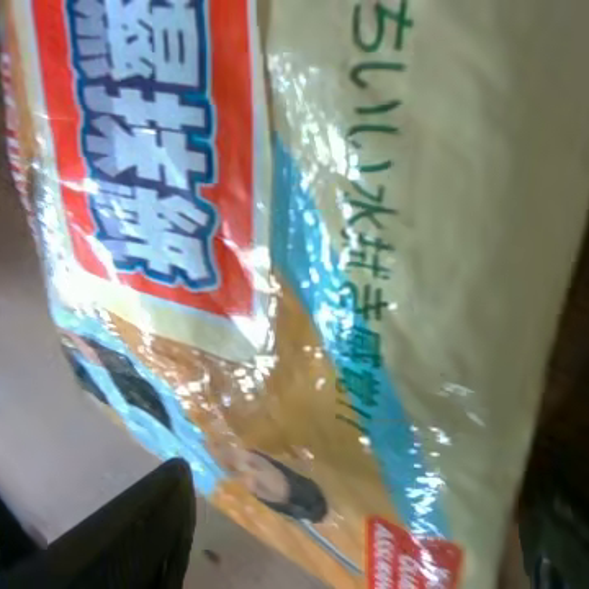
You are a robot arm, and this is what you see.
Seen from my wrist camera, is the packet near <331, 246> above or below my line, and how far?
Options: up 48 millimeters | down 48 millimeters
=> up 48 millimeters
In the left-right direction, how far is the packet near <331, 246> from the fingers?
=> Left 3 millimeters
